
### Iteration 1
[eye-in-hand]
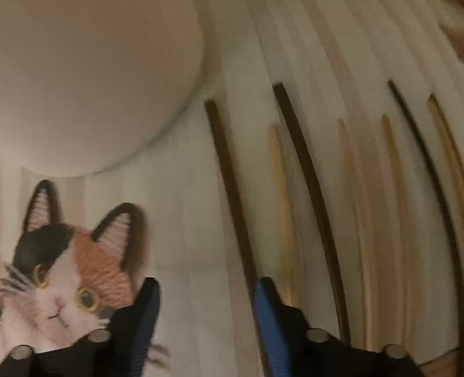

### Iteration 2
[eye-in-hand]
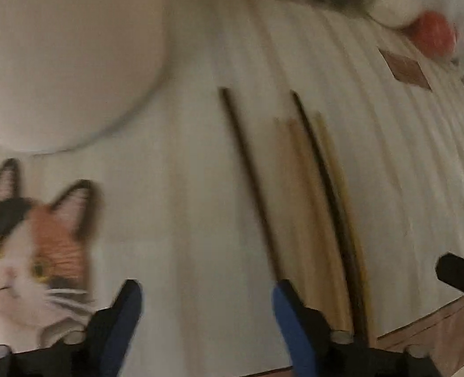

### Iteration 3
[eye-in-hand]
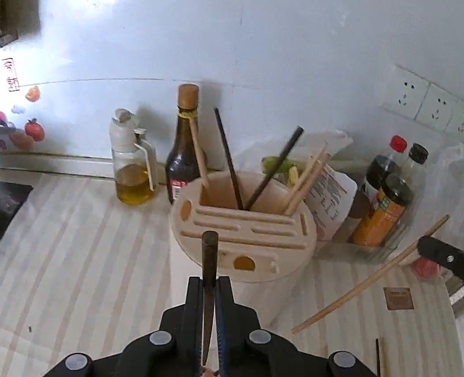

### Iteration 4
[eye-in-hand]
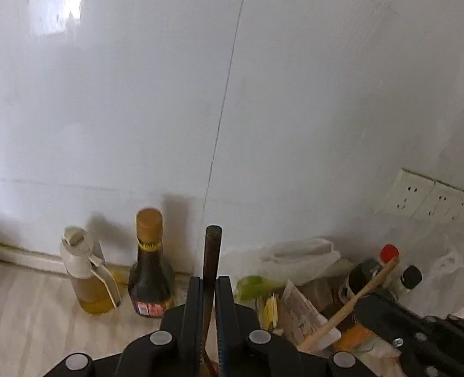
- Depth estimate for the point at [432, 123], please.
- 290 millimeters
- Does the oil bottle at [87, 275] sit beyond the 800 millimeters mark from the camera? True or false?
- false
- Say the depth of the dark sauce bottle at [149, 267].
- 355 millimeters
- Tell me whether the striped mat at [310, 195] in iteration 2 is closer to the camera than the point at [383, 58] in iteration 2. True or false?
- true
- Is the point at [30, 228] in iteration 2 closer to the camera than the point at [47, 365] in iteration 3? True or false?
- true
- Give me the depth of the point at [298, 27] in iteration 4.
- 226 millimeters
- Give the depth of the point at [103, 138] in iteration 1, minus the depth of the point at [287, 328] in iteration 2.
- 38 millimeters
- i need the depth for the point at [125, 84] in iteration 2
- 146 millimeters
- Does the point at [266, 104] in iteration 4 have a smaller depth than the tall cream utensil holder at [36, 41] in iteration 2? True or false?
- false
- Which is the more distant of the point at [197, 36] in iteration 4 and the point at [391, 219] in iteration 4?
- the point at [391, 219] in iteration 4
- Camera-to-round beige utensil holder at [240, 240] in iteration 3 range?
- 243 millimeters
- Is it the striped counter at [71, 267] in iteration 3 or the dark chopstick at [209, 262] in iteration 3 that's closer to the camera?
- the dark chopstick
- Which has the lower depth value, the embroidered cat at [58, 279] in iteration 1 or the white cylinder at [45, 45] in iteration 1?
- the white cylinder
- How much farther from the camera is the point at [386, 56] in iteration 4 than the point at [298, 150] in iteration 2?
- 56 millimeters
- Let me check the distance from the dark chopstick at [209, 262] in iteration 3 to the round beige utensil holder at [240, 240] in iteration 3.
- 128 millimeters
